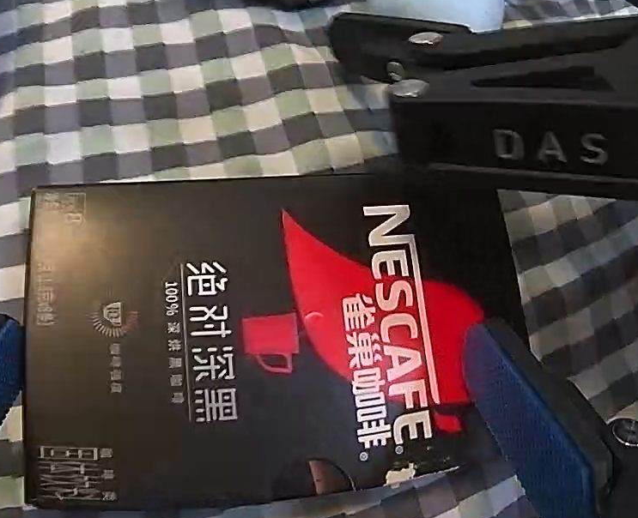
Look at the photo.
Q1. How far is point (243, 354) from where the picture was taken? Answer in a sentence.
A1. It's 11.0 centimetres away.

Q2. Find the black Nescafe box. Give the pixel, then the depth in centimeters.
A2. (257, 347), 11.1 centimetres

